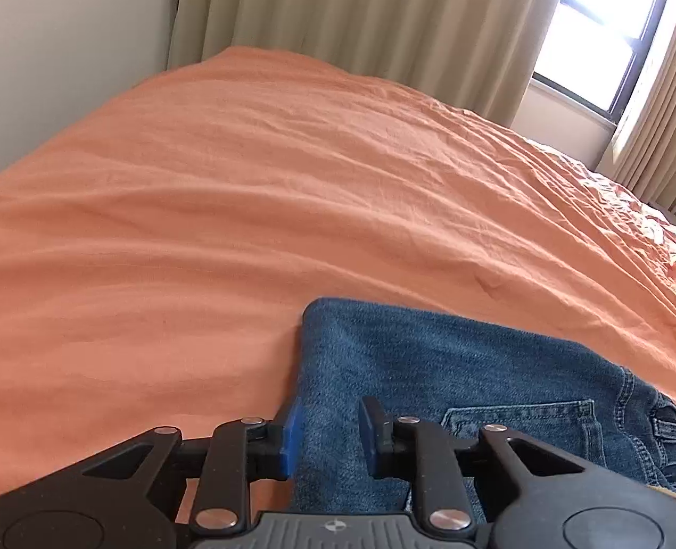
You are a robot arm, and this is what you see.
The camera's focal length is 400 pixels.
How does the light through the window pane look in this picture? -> Very bright, washed out to white
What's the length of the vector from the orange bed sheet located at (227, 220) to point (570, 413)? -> roughly 0.277 metres
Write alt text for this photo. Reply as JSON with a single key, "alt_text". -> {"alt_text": "A robot gripper in front of folded blue denim lying on an orange bed sheet, with curtains and a window behind."}
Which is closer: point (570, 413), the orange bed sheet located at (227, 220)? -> point (570, 413)
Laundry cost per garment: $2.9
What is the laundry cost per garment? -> The laundry cost is $2.9 per garment.
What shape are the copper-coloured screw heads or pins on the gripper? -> Round
